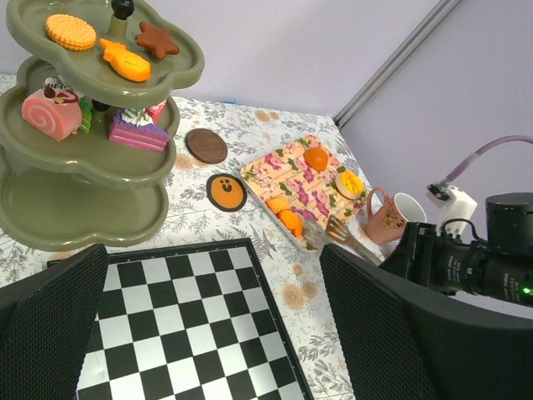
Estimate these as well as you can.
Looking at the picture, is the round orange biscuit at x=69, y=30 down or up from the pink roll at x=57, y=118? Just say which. up
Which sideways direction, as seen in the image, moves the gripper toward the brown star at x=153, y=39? left
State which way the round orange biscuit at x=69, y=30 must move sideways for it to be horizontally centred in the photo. right
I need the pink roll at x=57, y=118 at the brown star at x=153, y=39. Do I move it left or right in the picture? right
